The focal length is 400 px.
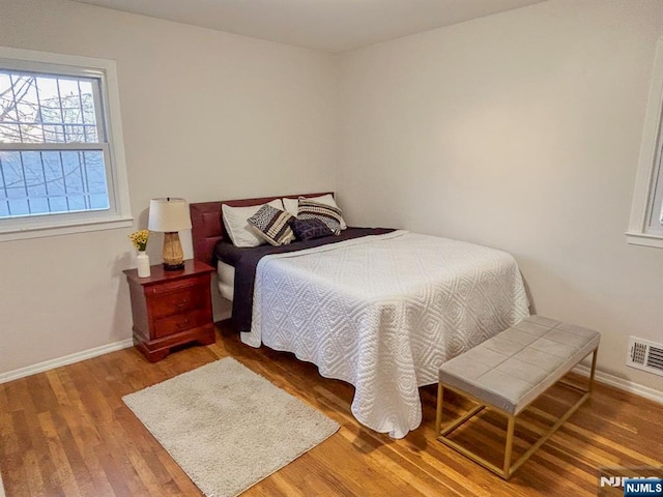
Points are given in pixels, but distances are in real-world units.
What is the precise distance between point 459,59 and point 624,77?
111 centimetres

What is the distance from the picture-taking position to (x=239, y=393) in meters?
2.43

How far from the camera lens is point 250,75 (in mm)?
3430

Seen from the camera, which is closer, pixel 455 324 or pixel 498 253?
pixel 455 324

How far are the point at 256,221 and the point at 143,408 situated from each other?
1.49 metres

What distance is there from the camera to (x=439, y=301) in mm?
2178

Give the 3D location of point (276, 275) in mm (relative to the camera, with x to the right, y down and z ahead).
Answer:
(-358, 178, 2615)

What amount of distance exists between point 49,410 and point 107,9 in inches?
99.5

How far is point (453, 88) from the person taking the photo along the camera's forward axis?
3102 mm

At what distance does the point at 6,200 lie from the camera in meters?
2.53

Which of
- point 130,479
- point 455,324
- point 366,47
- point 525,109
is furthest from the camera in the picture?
point 366,47

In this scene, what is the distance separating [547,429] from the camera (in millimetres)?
2119

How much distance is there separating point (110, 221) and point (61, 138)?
61 cm

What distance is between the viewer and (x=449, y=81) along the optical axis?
3.12 metres

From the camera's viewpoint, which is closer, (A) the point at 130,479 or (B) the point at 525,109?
(A) the point at 130,479

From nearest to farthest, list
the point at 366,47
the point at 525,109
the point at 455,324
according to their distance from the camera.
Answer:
the point at 455,324 < the point at 525,109 < the point at 366,47

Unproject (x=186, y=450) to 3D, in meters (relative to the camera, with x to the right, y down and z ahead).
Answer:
(-0.70, 0.98, 1.96)

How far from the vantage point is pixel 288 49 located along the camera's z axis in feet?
11.9

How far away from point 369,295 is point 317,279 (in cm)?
43

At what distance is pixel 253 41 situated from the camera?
11.1 feet

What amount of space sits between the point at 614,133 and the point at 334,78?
8.38 feet

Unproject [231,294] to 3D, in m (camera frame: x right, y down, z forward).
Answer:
(-0.76, 0.35, 3.08)

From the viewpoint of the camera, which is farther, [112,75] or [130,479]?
[112,75]
